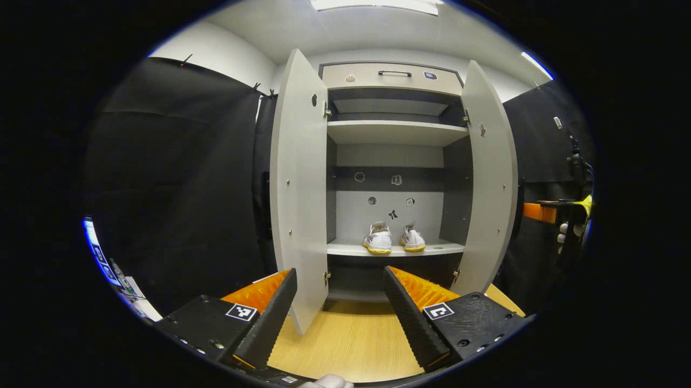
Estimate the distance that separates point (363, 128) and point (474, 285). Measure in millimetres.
633 millimetres
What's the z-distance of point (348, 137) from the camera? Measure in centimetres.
60.0 centimetres
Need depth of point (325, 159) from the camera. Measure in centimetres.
46.5 centimetres
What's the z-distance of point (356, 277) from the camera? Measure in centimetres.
60.6 centimetres
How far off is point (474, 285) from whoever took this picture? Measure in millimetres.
311 millimetres
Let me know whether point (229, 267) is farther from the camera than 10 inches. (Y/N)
Y
